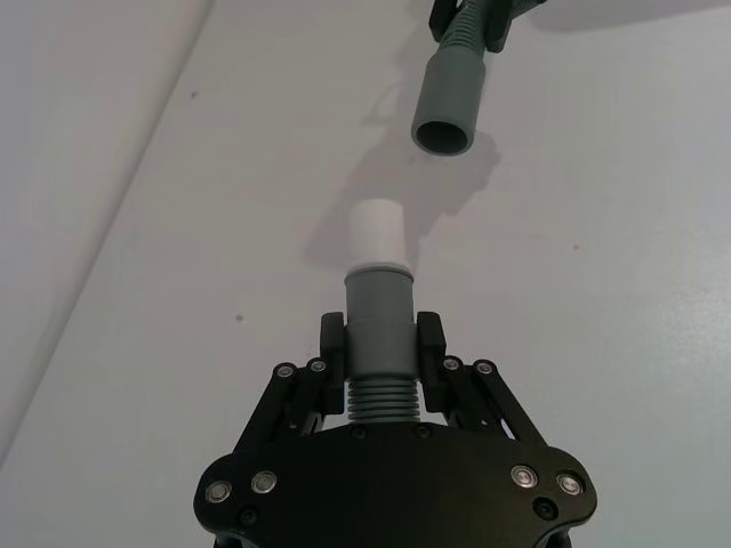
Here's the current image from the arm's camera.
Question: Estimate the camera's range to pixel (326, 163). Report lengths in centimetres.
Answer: The depth is 37.4 centimeters.

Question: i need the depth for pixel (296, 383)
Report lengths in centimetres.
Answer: Somewhere near 14.1 centimeters.

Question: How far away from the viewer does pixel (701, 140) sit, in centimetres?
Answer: About 28.0 centimeters.

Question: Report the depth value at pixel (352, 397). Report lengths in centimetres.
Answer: Roughly 14.6 centimeters from the viewpoint.

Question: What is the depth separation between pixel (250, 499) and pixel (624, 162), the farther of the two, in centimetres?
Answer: It's 19.7 centimeters farther away.

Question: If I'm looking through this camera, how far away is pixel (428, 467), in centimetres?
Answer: Looks like 9.7 centimeters.

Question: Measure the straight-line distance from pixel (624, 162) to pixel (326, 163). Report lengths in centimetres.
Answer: Approximately 21.8 centimeters.

